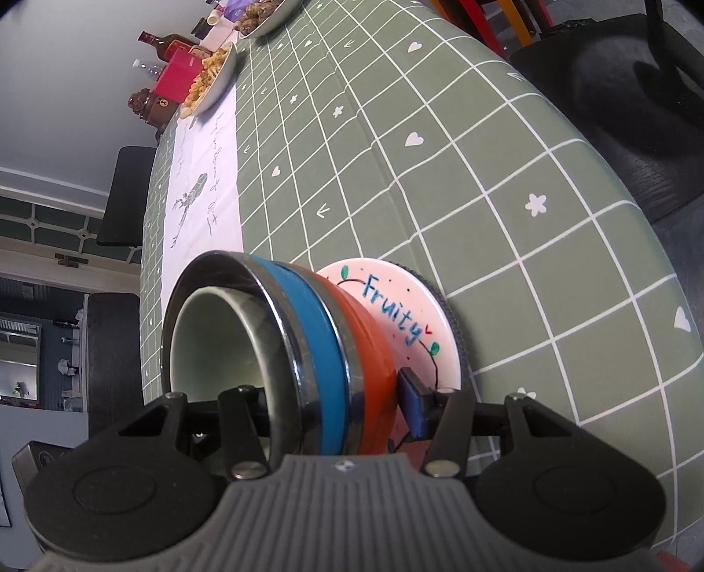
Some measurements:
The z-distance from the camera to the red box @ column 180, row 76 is 655 millimetres.
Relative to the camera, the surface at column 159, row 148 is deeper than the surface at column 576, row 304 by 724 millimetres.
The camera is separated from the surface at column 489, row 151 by 179 millimetres.
